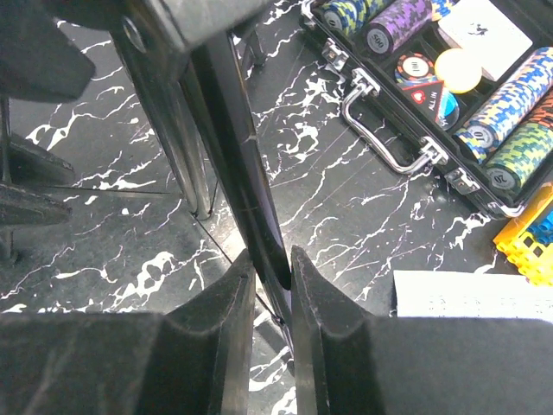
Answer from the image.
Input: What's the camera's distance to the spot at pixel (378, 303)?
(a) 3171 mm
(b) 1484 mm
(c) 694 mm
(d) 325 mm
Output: d
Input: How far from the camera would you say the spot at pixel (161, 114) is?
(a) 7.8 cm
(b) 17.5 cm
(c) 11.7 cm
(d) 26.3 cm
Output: c
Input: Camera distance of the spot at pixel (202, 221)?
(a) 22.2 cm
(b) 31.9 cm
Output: b
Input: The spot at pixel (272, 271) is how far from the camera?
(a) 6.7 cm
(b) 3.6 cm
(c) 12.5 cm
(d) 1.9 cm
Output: c
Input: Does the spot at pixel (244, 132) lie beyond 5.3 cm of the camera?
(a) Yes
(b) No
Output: a
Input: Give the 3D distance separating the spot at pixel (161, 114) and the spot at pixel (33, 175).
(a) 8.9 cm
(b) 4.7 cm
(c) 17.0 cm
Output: a
